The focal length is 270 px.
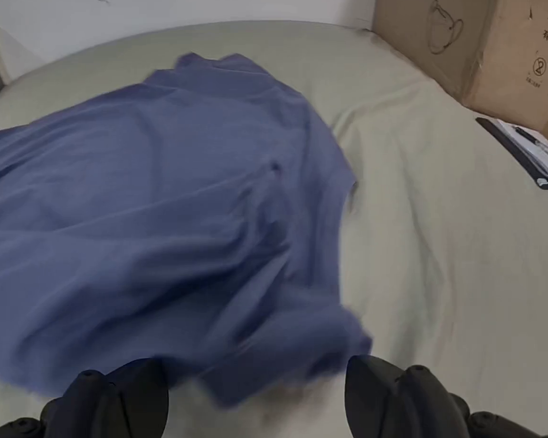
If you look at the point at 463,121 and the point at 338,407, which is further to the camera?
the point at 463,121

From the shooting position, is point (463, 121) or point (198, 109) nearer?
point (198, 109)

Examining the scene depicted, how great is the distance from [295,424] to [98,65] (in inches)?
29.26

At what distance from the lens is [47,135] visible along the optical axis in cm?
26.4

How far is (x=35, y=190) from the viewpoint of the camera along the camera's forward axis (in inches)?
7.88

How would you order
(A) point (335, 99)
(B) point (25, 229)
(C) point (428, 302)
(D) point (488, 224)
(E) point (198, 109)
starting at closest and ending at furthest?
(C) point (428, 302)
(B) point (25, 229)
(D) point (488, 224)
(E) point (198, 109)
(A) point (335, 99)

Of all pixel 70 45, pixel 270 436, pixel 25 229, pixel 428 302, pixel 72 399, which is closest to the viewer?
pixel 72 399

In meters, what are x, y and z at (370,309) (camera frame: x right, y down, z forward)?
(0.058, 0.052, 0.147)

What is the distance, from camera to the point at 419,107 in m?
0.333

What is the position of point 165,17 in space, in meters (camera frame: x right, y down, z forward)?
(-0.352, -0.707, 0.717)

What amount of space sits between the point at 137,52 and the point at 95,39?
18.67 inches

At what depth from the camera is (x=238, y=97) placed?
27.7cm

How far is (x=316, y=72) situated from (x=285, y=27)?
414 mm

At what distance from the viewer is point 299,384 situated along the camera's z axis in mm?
154

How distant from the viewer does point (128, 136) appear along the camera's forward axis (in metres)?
0.250

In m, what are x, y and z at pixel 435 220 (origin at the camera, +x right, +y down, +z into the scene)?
(0.130, -0.001, 0.195)

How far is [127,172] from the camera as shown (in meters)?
0.214

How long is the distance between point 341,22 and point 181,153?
0.885m

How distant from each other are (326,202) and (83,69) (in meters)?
0.675

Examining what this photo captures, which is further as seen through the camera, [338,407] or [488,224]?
[488,224]

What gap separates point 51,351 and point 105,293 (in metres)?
0.068

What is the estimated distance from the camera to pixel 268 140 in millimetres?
234

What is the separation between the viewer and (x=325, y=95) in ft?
1.063
